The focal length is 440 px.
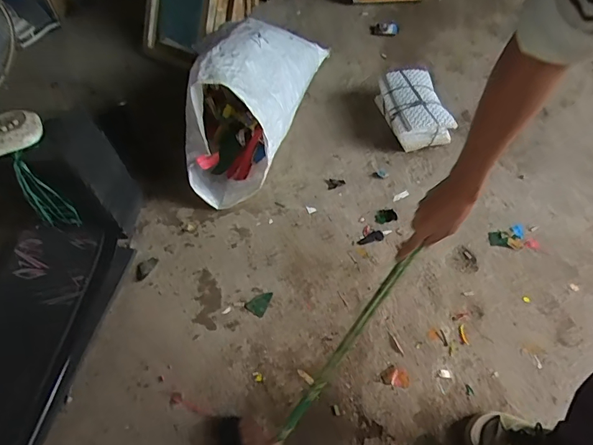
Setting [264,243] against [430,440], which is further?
[264,243]

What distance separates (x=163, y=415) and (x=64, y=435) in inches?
8.67

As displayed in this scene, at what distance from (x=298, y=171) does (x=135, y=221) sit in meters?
0.51

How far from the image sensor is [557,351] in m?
0.99

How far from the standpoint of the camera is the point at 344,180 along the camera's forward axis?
4.472 feet

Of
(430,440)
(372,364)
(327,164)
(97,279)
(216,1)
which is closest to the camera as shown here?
(430,440)

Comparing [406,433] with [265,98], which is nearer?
[406,433]

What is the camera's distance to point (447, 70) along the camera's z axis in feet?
6.02

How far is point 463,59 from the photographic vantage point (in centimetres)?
188.9

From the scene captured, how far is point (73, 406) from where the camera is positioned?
0.98 meters

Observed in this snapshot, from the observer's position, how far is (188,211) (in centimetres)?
129.1

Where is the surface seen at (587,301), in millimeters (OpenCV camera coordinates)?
(711, 193, 1064)

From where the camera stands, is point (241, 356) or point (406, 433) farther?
point (241, 356)

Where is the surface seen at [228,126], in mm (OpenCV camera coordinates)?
(-221, -313, 1418)

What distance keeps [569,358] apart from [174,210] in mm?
1081

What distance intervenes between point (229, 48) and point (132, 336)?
80.3cm

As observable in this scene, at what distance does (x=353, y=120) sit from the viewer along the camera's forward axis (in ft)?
6.35

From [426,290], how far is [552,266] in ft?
1.14

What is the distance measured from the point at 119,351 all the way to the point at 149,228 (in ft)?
1.22

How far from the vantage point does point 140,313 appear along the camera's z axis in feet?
3.63

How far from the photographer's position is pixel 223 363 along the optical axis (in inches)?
40.06

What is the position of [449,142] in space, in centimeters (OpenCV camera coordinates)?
(49.3, -25.7, 140.9)

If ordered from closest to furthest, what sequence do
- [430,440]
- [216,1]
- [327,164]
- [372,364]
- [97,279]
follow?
[430,440] < [372,364] < [97,279] < [327,164] < [216,1]
